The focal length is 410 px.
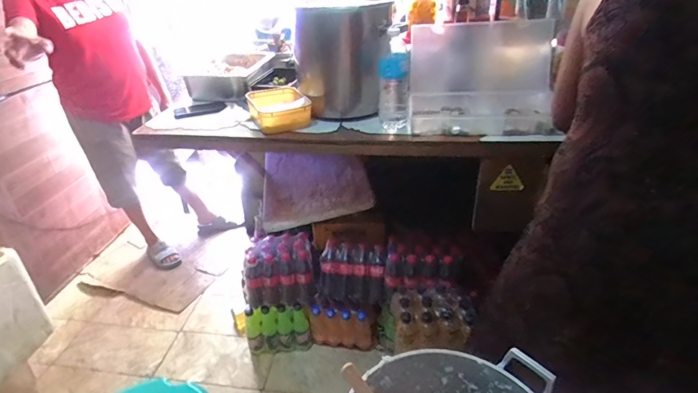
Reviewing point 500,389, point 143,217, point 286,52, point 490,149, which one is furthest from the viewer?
point 143,217

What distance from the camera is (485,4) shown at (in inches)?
46.71

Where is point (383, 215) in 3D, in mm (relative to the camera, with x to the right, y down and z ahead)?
(122, 68, 1460)

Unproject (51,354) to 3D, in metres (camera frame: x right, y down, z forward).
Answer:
(-1.123, 0.596, 1.502)

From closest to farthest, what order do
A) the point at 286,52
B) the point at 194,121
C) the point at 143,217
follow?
the point at 194,121, the point at 286,52, the point at 143,217

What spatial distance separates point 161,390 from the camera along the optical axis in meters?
0.877

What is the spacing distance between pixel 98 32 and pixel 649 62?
5.078 ft

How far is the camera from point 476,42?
1.189 metres

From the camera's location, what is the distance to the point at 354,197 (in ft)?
4.813

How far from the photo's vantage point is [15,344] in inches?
46.03

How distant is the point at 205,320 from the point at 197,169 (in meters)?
0.717

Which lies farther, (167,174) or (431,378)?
(167,174)

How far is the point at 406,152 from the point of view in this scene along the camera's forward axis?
3.656 ft

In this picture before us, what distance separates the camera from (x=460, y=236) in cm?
133.7

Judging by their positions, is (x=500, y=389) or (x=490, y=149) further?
(x=490, y=149)

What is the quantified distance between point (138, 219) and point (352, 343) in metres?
1.155

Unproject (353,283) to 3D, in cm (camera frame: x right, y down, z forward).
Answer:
(1.4, 29.0, 137.9)

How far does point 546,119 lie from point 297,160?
0.814m

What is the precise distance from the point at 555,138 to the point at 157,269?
5.697 ft

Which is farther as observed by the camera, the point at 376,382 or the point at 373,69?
the point at 373,69

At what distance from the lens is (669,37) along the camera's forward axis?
521 mm

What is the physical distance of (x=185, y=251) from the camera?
1999mm

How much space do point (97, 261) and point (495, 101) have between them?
1917 millimetres
